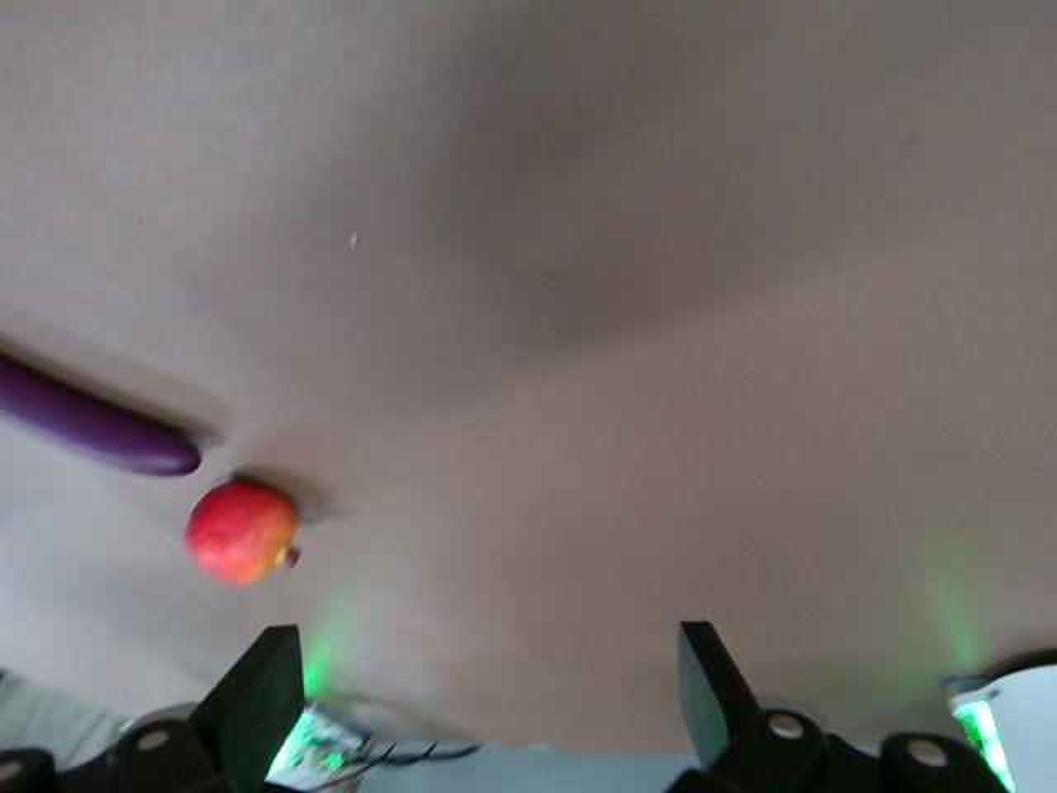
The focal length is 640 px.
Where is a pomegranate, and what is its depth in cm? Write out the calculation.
Position in the image: (241, 529)
Opposite edges: (203, 570), (280, 493)
Apparent size = √((280 - 203)² + (570 - 493)²) = 109 px
Actual size ≈ 8.0 cm
Distance = focal length · actual size / apparent size = 640 · 8.0 / 109 = 47.0 cm
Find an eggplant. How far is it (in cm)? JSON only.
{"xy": [91, 427], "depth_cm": 44.2}
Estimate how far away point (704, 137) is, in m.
0.247
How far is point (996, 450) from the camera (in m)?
0.335
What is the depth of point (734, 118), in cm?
23.9
